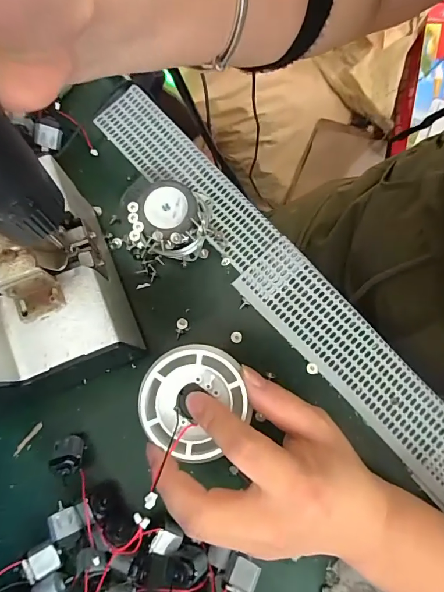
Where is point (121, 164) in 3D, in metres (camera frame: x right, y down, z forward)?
(-0.082, -0.107, 0.313)

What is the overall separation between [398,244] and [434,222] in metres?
0.033

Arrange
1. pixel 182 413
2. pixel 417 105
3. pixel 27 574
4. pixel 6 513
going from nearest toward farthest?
pixel 182 413 < pixel 27 574 < pixel 6 513 < pixel 417 105

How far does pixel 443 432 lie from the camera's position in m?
0.264

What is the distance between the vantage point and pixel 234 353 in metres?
0.279

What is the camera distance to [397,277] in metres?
0.335

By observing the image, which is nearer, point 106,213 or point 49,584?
point 49,584

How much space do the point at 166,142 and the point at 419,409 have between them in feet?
0.922

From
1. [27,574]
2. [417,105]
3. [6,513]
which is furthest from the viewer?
[417,105]

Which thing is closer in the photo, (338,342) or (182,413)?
(182,413)

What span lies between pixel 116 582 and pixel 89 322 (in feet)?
0.535

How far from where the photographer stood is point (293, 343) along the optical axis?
0.281 metres

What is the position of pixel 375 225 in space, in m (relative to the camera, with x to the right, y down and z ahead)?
(0.148, -0.067, 0.367)

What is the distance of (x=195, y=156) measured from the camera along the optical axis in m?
0.309

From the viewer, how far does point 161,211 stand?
27.5 cm

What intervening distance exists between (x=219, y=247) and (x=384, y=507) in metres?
0.200

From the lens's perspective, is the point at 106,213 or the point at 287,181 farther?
the point at 287,181

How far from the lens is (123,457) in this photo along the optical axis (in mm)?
271

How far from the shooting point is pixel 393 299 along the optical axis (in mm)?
344

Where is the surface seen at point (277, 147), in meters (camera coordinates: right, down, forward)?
(0.126, -0.338, 0.875)

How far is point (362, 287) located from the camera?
14.57 inches

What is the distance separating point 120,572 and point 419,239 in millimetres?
331

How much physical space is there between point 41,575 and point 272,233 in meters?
0.280
